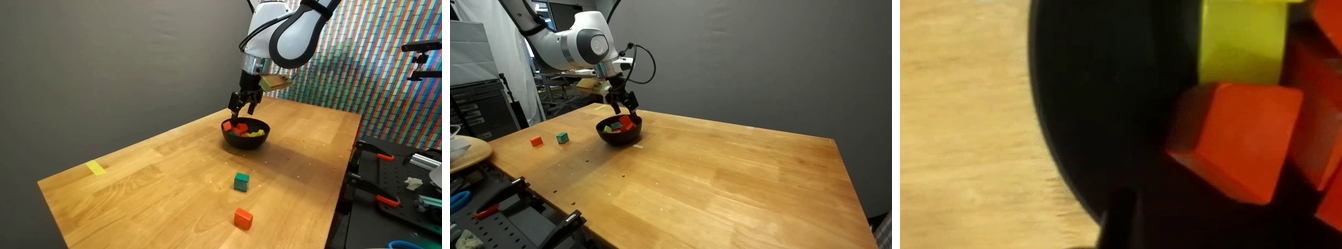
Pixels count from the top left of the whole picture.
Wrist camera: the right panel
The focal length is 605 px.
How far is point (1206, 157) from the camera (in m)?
0.188
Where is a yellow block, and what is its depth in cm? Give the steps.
Location: (1242, 37)
Endpoints: (1200, 31), (1285, 38)
Size in pixels = √((1285 − 1200)² + (38 − 31)²) = 85 px
Physical size ≈ 2.8 cm
Depth = focal length × physical size ÷ size in pixels = 605 × 2.8 ÷ 85 = 19.9 cm
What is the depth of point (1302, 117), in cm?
20.8
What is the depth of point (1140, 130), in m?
0.213
